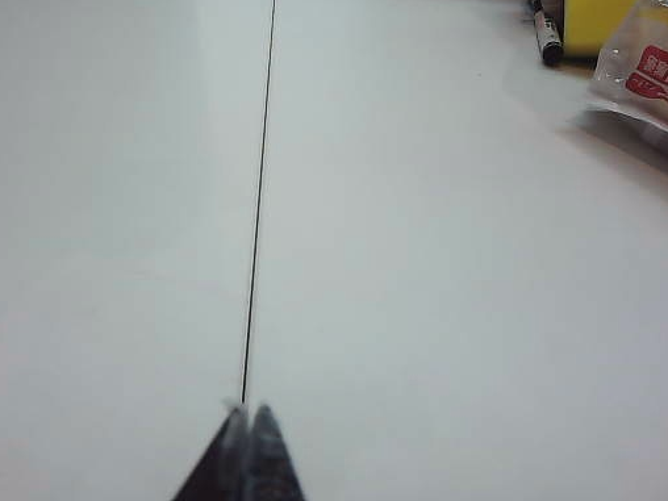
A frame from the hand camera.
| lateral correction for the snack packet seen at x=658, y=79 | right |
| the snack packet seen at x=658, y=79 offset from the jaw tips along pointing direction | 11.1 in |
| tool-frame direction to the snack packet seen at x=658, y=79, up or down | down |
